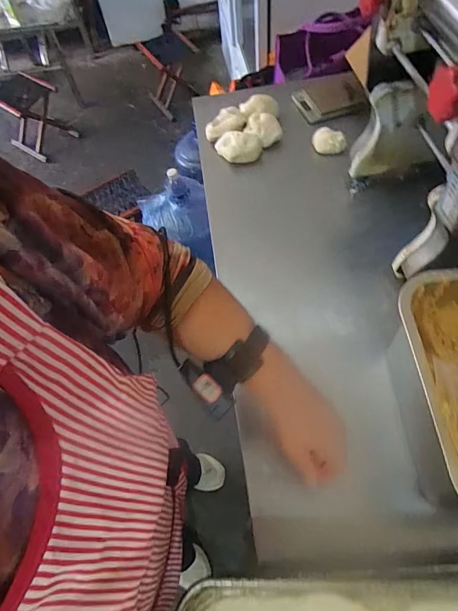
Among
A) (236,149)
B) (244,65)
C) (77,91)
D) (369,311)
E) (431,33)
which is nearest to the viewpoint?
(431,33)

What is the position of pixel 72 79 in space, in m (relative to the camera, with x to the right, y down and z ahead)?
(-0.907, -1.308, 2.184)

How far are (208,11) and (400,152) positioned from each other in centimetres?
216.5

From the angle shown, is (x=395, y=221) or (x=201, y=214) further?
(x=201, y=214)

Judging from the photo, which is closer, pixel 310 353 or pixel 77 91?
pixel 310 353

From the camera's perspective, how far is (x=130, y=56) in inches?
89.11

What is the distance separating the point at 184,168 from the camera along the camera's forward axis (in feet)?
4.89

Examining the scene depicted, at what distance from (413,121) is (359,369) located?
0.41 meters

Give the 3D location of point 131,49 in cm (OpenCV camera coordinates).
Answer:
(-58.5, -154.0, 226.8)

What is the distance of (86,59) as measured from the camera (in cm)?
238.7

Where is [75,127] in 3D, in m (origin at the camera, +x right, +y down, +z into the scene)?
(-0.895, -1.037, 2.189)

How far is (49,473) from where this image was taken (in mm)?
205

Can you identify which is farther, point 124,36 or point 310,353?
point 124,36

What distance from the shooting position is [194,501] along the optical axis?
1.17 metres

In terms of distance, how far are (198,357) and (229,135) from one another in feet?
1.79

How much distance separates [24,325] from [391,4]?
56.5 cm

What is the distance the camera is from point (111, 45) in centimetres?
236.3

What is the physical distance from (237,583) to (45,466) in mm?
277

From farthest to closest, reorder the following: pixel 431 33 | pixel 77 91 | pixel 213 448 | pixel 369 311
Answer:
pixel 77 91 > pixel 213 448 > pixel 369 311 > pixel 431 33

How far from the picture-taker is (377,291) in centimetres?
62.6

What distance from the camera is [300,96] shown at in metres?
0.84

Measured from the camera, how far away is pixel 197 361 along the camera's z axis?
1.316 feet

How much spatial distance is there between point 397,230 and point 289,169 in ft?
0.83
